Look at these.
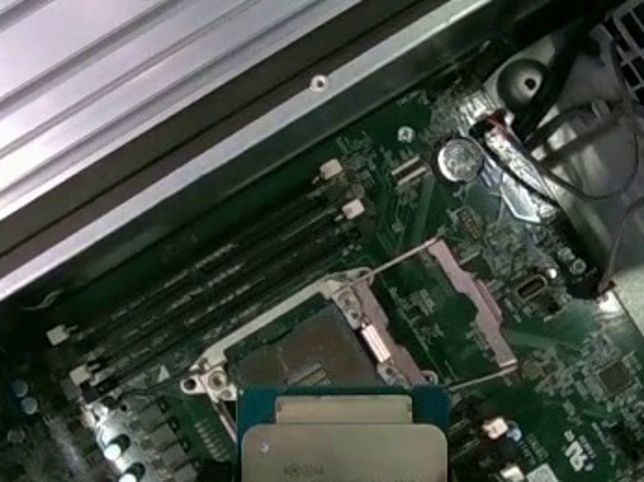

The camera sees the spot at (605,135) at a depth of 36.2 cm.
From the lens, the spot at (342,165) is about 34.5 cm away.
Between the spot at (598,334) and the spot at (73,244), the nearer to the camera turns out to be the spot at (73,244).
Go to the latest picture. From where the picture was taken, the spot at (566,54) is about 36.1 cm away.
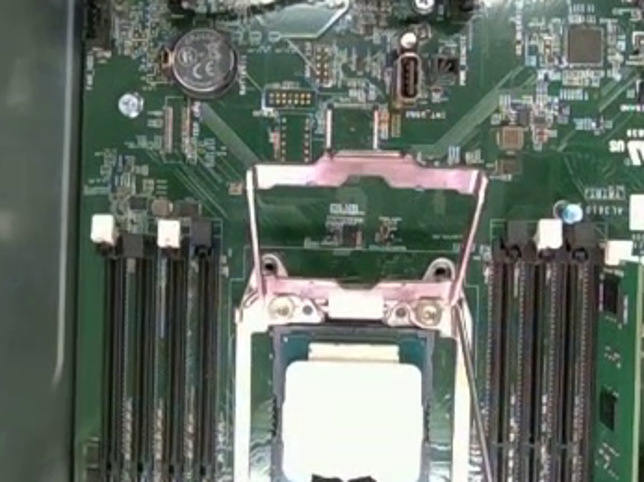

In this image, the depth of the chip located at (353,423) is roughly 23.3 cm.
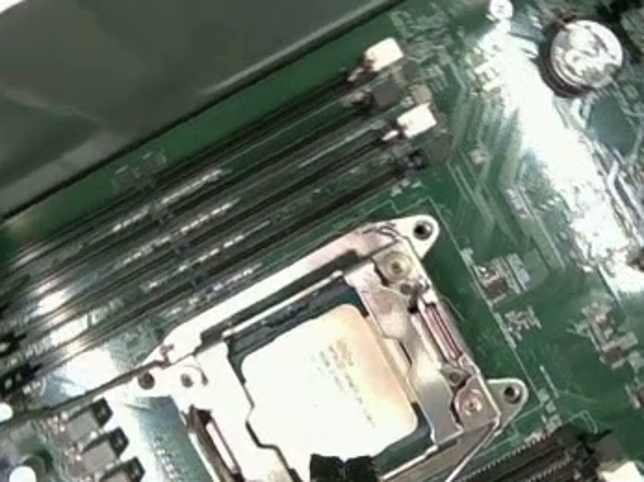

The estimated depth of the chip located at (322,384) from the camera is 21.4 cm.
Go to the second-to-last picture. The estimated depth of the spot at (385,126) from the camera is 23.7 cm.
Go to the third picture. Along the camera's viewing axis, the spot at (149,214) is 21.8 cm out.
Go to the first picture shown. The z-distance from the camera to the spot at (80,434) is 34.0 cm.
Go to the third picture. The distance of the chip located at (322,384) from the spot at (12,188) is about 10.4 cm.
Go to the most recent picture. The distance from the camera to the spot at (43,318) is 21.9 cm.
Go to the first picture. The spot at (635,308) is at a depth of 36.0 cm.
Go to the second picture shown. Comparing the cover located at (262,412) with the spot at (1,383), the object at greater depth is the cover located at (262,412).
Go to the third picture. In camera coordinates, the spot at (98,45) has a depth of 13.0 cm.
